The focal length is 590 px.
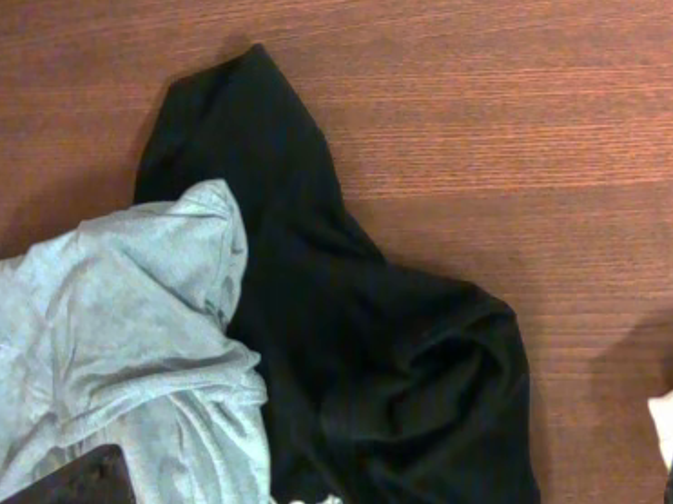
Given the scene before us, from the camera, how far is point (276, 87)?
1.063 ft

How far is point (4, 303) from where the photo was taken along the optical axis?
34.4cm

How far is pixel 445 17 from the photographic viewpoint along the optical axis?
324mm

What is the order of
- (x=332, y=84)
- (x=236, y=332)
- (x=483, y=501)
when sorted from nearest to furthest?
(x=483, y=501) → (x=236, y=332) → (x=332, y=84)

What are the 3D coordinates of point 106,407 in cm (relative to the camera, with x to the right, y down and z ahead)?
(-11.2, 7.7, 30.2)

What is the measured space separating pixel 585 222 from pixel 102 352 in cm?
25.6

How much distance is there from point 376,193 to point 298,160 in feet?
0.148

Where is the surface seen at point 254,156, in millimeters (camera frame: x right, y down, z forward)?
(-42, -50, 320)

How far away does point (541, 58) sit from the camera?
1.023 feet

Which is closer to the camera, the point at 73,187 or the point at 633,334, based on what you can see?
the point at 633,334

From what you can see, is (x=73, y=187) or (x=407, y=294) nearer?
(x=407, y=294)

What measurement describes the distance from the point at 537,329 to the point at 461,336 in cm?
5.2

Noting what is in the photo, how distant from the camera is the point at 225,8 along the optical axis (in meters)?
0.349

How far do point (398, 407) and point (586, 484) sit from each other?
0.114 m

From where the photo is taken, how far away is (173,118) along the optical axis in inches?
13.28

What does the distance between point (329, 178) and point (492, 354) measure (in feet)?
0.407

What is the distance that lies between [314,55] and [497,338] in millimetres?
186

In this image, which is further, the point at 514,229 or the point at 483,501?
the point at 514,229

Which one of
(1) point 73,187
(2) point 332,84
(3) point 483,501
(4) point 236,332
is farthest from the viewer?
(1) point 73,187

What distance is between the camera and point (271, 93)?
324 mm

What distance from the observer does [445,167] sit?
12.49 inches

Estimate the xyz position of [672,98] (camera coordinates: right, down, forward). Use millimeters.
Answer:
(179, -82, 296)

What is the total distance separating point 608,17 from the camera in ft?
1.005
